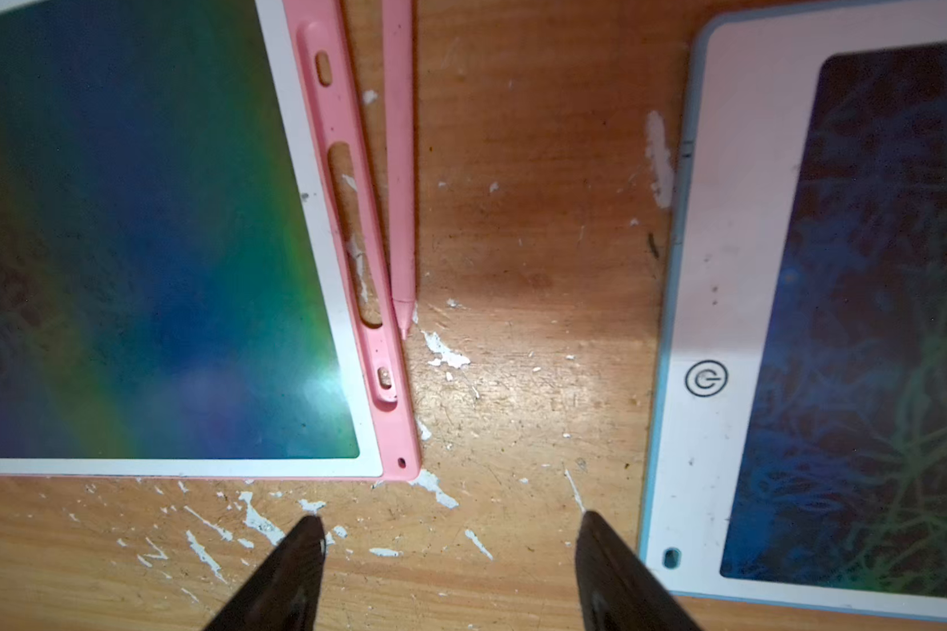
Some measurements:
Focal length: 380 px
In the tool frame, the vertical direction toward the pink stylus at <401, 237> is up.
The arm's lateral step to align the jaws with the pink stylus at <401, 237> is 2 centimeters left.
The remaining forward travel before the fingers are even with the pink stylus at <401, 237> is 7 centimeters.
